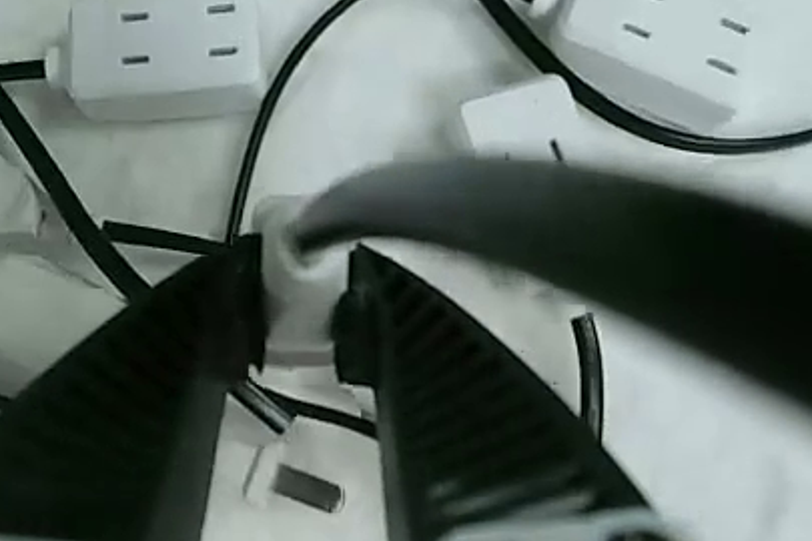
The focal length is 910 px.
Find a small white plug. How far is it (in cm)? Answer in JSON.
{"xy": [143, 55], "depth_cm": 23.6}
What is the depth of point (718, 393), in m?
0.214
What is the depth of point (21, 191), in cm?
24.0
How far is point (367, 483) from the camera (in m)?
0.212
